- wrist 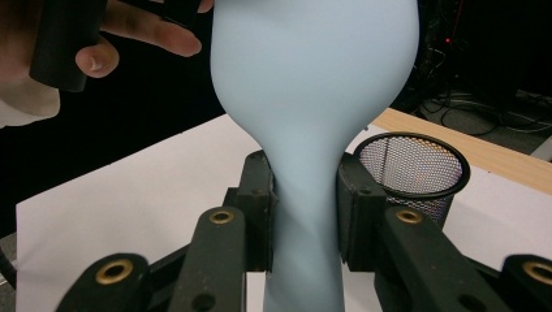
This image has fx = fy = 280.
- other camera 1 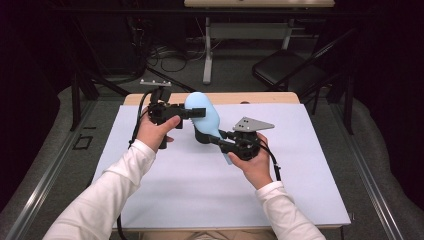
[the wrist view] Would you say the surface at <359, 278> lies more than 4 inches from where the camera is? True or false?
true

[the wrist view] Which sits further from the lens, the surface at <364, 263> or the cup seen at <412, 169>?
My answer is the cup seen at <412, 169>.

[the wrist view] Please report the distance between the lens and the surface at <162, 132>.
34.4 inches.

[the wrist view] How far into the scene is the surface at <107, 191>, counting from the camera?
About 15.8 inches from the camera.

